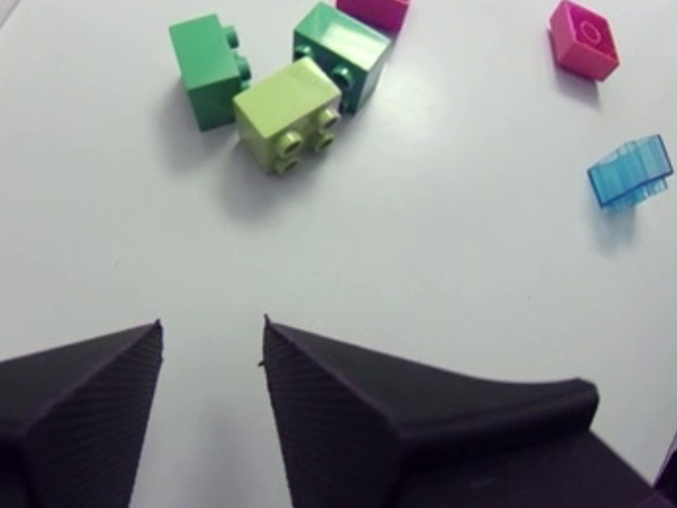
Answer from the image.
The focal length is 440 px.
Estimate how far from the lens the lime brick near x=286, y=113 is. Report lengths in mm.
136 millimeters.
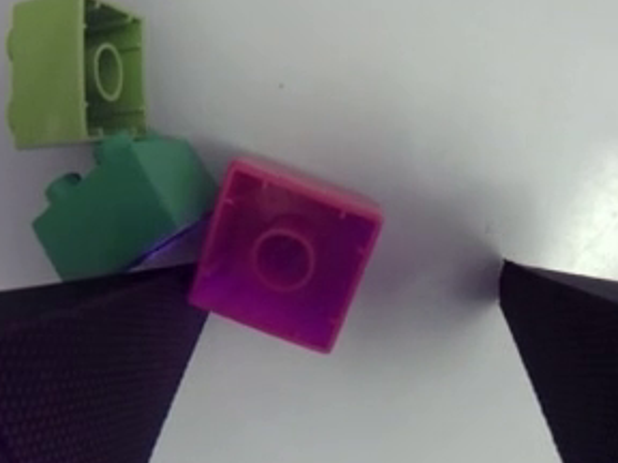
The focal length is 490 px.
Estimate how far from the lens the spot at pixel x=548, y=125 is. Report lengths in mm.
106 millimeters.
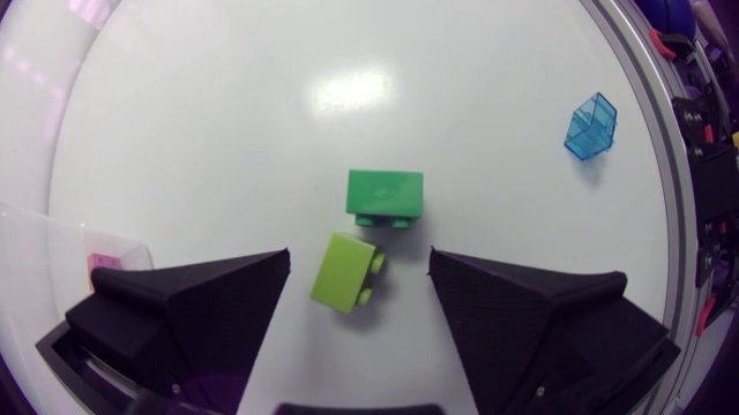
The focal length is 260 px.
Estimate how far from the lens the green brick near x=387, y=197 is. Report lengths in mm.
105 millimeters.
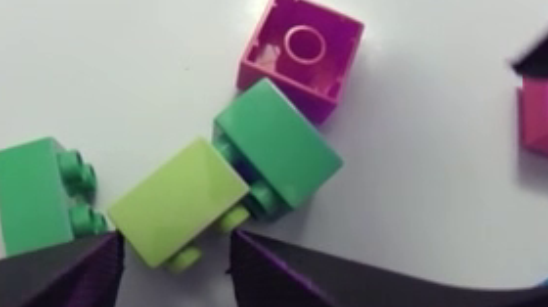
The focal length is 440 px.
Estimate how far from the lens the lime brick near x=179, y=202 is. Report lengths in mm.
105 millimeters.
